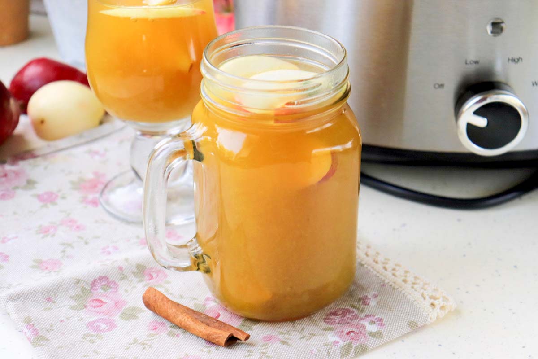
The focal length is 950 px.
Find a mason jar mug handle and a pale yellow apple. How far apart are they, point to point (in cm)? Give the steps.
Mason jar mug handle: pixel (158, 201), depth: about 45.9 cm
Pale yellow apple: pixel (64, 110), depth: about 64.3 cm
Difference across the image: about 10.3 cm
Depth difference = 64.3 - 45.9 = 18.4 cm
Distance = sqrt(difference across the image^2 + depth difference^2) = sqrt(10.3^2 + 18.4^2) = 21.1 cm
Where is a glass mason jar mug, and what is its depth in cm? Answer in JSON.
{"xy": [266, 175], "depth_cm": 42.7}
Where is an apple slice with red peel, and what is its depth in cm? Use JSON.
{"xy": [153, 11], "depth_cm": 50.4}
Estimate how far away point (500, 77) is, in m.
0.51
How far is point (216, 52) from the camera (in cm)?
45.8
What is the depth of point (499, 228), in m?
0.54
